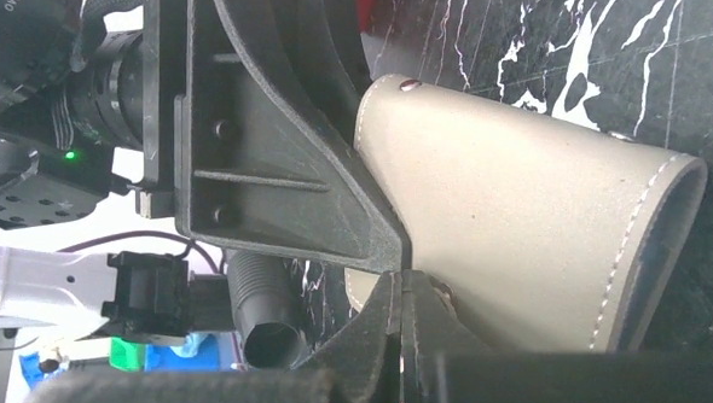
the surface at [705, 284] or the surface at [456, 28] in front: The surface at [705, 284].
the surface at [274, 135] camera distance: 6.9 in.
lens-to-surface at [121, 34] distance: 9.3 in.
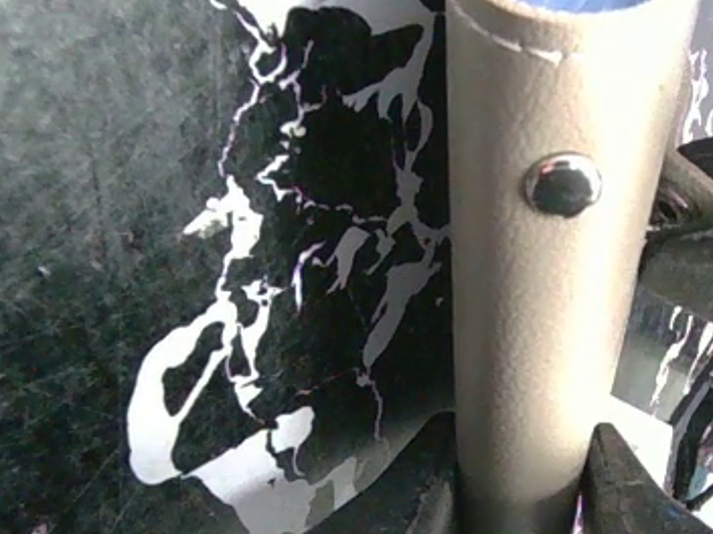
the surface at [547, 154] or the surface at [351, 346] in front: The surface at [547, 154].
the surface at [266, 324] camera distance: 4.2 in.
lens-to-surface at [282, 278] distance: 4.2 in.
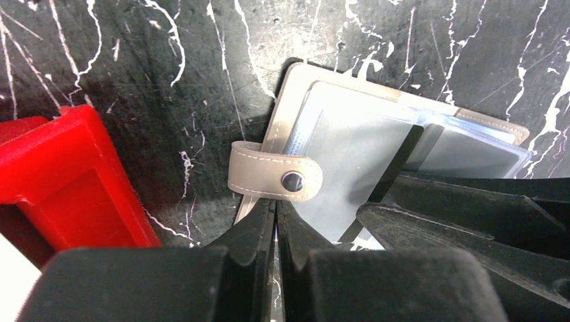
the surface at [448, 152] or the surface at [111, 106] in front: The surface at [111, 106].
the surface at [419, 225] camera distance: 5.0 in.
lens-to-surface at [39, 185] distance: 2.9 in.
